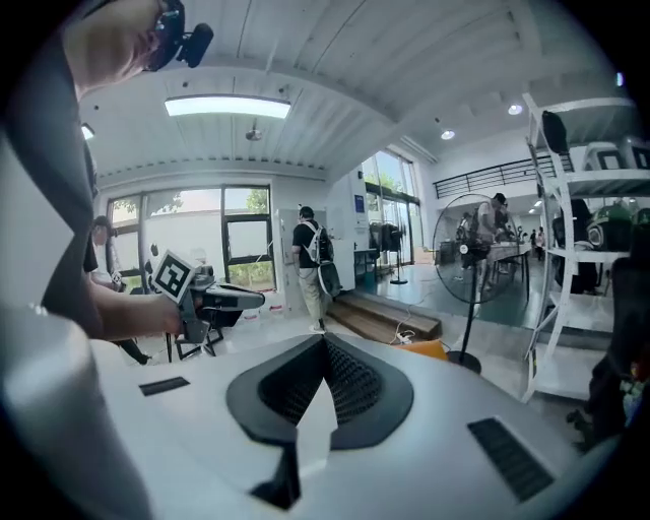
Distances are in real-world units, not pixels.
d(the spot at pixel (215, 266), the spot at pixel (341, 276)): 2.48 m.
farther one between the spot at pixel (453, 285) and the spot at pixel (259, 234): The spot at pixel (259, 234).
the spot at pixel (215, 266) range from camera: 2.64 m.
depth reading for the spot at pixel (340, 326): 2.19 m.
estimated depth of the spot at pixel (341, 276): 2.97 m.
